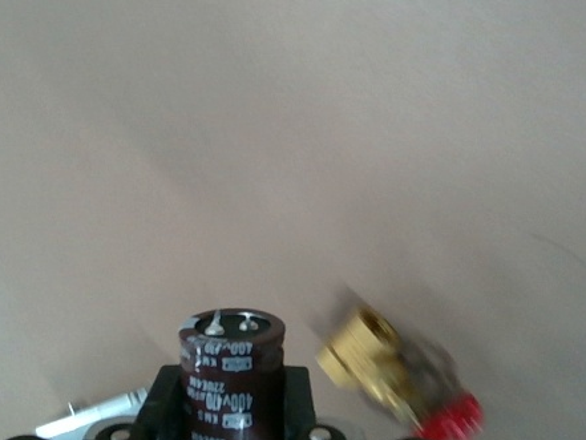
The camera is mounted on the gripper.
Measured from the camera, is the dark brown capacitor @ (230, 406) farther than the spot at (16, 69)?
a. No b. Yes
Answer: a. No
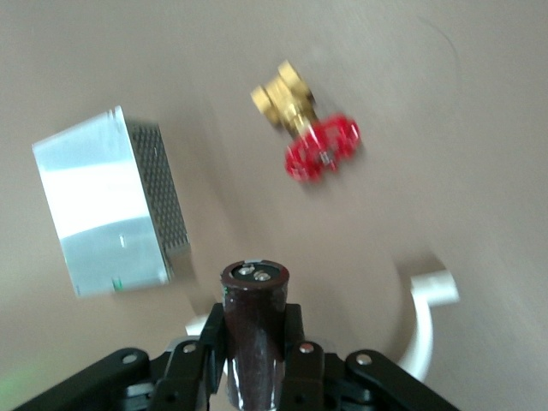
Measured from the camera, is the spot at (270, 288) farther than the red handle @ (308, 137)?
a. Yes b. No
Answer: b. No
